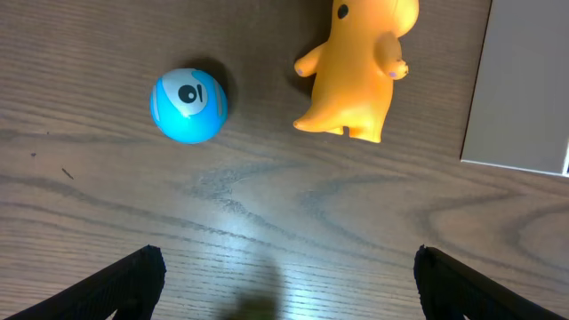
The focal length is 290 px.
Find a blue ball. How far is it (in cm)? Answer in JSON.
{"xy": [188, 99], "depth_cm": 20.5}
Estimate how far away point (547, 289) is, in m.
0.297
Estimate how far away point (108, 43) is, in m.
0.253
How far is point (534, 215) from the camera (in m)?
0.289
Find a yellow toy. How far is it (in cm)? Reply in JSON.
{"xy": [356, 63], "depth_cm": 20.6}
